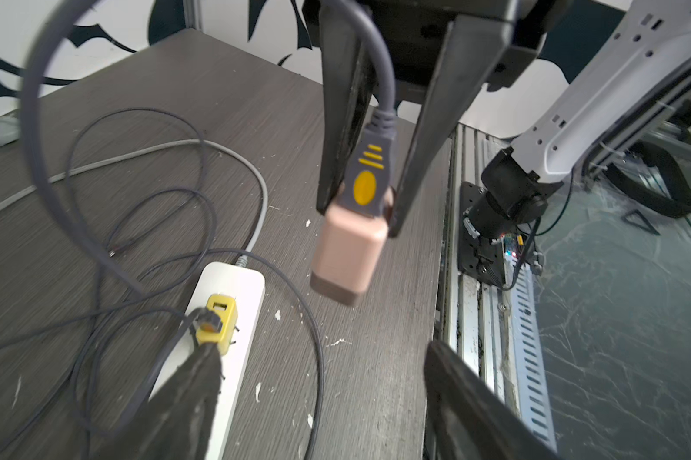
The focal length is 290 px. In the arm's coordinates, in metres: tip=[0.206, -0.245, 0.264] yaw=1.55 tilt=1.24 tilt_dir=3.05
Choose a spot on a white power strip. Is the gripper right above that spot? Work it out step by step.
White power strip: at (223, 278)
Going straight down, the gripper lands at: (269, 446)
Gap right in the picture ≈ -0.069 m
Gap up in the picture ≈ 0.139 m
Picture right, in the arm's axes = (cos(yaw), sin(yaw)) = (cos(1.55), sin(1.55)) = (0.021, 1.000)
Picture up, in the arm's axes = (-sin(yaw), cos(yaw)) = (-1.000, 0.021)
Move = gap right · picture right + gap up · picture up = -0.069 · (0.021, 1.000) + 0.139 · (-1.000, 0.021) = (-0.140, -0.066) m
Goal = tip + move = (0.206, -0.245) + (-0.140, -0.066) = (0.066, -0.311) m
Length of the move = √((-0.140)² + (-0.066)²) = 0.155 m
Lined up (within 0.02 m)? 0.155 ≥ 0.02, so no
